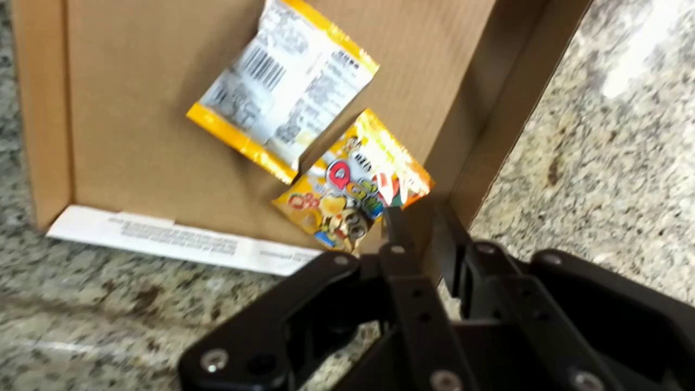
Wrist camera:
### How far away does the yellow-orange packet @ (355, 184) sit from the point where this was shot? Answer in inches. Leave out the unit.
13.0

### Calculate the distance from the white packet @ (292, 81) to the yellow-orange packet @ (355, 184). Answer in inches. Leave out the unit.
3.9

### Tell me if the white packet @ (292, 81) is nearer to the camera than 5.1 inches.
No.

### Checking: how far is the point at (300, 187) from my camera right now? Answer in inches. Leave out the unit.
13.0

### In this picture, how far from the camera is the point at (310, 283)? Answer in inches. Leave out the unit.
4.5

### Check whether the point at (266, 69) lies at a greater depth than the point at (568, 76).
No.

### i need the depth for the point at (233, 337)
Answer in inches. Leave out the unit.
3.6

### How far is the point at (93, 54) from where the picture was taken? Answer in inches. Leave out the unit.
10.8

